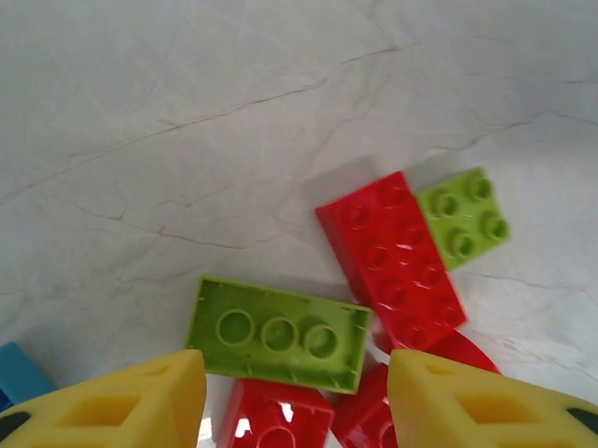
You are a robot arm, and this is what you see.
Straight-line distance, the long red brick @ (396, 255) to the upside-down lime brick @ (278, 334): 5.1 centimetres.
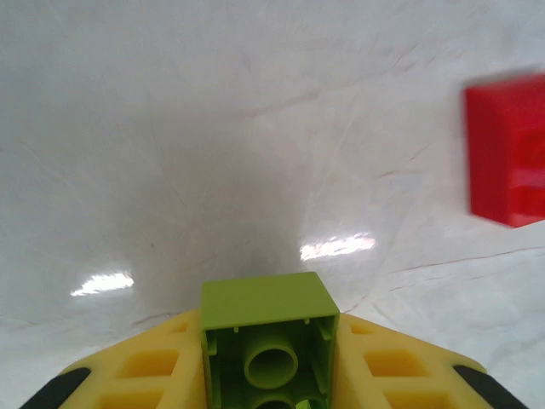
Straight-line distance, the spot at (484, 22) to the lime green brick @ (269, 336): 12.3 centimetres.
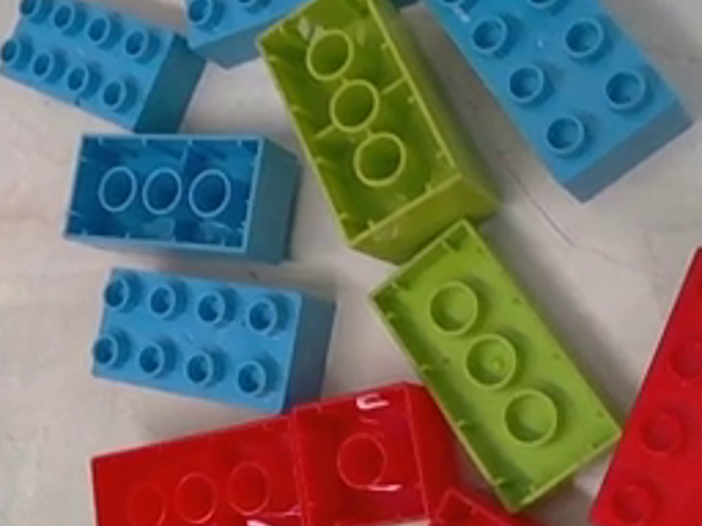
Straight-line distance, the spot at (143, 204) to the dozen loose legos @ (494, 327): 10.3 centimetres.
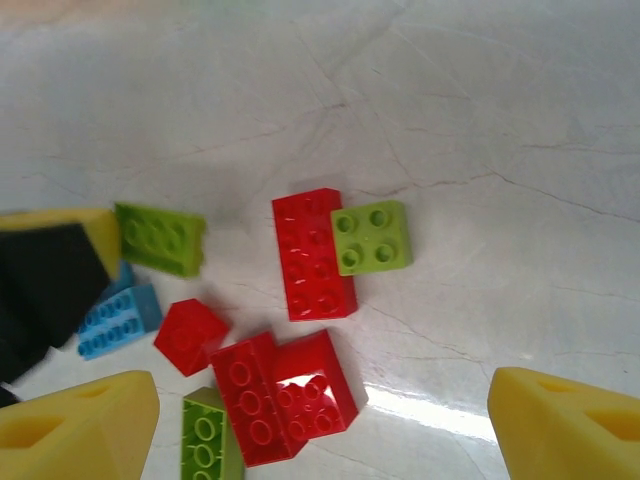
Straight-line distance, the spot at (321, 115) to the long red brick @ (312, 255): 7.6 centimetres.
